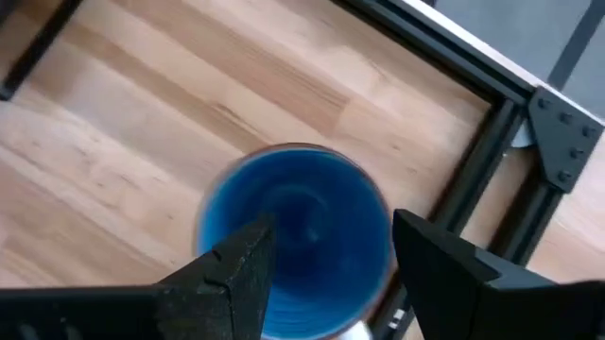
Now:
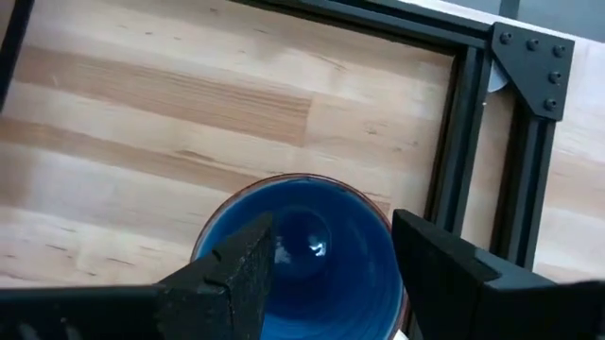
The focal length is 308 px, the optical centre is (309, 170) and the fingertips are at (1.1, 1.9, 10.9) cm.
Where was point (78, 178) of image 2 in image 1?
[118, 96]
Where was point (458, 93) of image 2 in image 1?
[484, 137]
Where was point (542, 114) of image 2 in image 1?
[554, 182]
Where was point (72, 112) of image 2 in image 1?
[134, 35]
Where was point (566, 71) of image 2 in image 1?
[588, 151]
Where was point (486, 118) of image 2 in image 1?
[501, 169]
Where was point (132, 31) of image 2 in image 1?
out of view
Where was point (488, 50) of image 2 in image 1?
[524, 108]
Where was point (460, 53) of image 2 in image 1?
[498, 102]
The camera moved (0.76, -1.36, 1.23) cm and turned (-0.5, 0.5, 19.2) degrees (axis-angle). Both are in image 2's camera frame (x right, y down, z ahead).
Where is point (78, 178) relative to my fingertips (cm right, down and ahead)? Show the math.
Same point in image 1: (118, 96)
Lens distortion: small
With the camera's turn undone = (118, 96) rotated by (0.5, -0.5, -19.2) degrees = (100, 161)
Disparity in x = 100 - 78 = 22 px
Pixels from centre = 100 - 309 = -209 px
Depth = (focal length * move right - pixels from centre * move ahead) / disparity = (308 * 0.76 - (-209) * 1.23) / 22 = (234.08 - (-257.07)) / 22 = 491.15 / 22 = 22.3 cm
Right of the camera ≈ -16.9 cm
Down from the camera ≈ 0.6 cm
From the fingertips = (right, down, depth) - fingertips = (-16.9, 0.6, 22.3) - (1.1, 1.9, 10.9) = (-18.0, -1.3, 11.4) cm
Between the fingers? no
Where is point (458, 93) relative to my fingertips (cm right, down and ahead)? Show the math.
Same point in image 1: (484, 137)
Lens distortion: small
With the camera's turn undone = (484, 137) rotated by (0.5, -0.5, -19.2) degrees = (460, 79)
Disparity in y = 79 - 93 = -14 px
Pixels from centre = 79 - 170 = -91 px
Depth = (focal length * move down - pixels from centre * move ahead) / disparity = (308 * (-1.36) - (-91) * 1.23) / (-14) = (-418.88 - (-111.93)) / (-14) = -306.95 / (-14) = 21.9 cm
Right of the camera ≈ 10.7 cm
Down from the camera ≈ -5.6 cm
From the fingertips = (right, down, depth) - fingertips = (10.7, -5.6, 21.9) - (1.1, 1.9, 10.9) = (9.6, -7.5, 11.0) cm
Between the fingers? no
